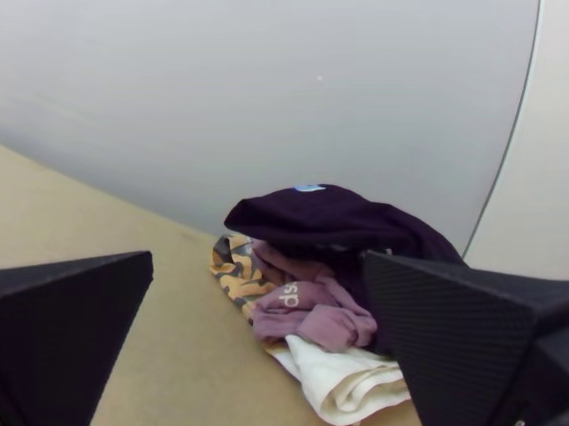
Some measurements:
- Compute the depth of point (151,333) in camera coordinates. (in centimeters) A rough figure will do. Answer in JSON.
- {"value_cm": 28}
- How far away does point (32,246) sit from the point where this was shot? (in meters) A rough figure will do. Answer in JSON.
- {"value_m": 0.30}
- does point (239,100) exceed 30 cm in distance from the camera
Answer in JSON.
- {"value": true}
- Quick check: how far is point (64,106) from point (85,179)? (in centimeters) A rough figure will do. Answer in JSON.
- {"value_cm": 15}
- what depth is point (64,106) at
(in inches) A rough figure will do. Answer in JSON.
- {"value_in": 20}
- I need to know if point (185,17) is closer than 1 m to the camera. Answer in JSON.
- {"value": true}
